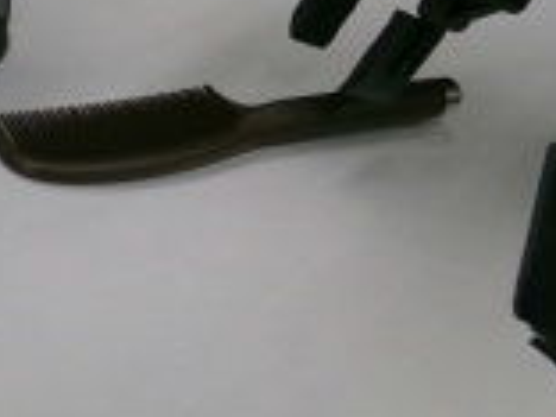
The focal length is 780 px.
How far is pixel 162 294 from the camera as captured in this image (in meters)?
0.253

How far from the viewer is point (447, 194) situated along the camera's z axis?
0.352m

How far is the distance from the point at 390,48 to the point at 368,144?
0.062 m

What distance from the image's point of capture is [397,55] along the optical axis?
0.319 meters

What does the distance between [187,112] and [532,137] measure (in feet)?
0.600

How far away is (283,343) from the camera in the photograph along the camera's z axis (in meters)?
0.253

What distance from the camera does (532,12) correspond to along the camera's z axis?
57.4 centimetres

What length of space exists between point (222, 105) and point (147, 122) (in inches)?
1.56

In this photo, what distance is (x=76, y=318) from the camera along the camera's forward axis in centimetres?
23.3

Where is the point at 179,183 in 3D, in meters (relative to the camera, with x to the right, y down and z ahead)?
(-0.039, -0.010, 0.303)

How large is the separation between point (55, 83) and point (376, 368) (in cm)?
18.4

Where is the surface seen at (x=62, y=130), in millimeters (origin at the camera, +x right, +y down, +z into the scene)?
(-86, -31, 299)

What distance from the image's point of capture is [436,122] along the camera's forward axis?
401 millimetres

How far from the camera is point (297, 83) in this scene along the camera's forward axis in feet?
1.301

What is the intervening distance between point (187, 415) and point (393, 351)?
0.078 metres

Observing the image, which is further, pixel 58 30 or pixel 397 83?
pixel 58 30

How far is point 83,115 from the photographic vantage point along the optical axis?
311mm

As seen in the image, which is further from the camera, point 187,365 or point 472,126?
point 472,126

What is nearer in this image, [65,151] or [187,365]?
[187,365]

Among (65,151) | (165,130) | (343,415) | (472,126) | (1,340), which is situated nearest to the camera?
(1,340)

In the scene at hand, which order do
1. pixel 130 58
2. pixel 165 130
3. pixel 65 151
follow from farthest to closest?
pixel 130 58 → pixel 165 130 → pixel 65 151

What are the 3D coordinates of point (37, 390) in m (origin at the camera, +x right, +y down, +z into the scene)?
(-0.067, 0.051, 0.209)

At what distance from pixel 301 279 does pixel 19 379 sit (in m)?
0.109
